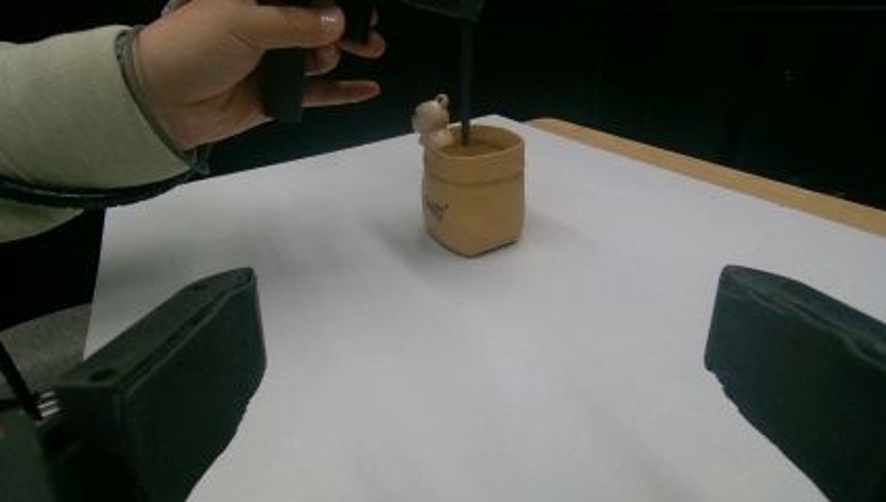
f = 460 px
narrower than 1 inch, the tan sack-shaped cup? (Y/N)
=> N
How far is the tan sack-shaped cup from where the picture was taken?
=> 12.0 inches
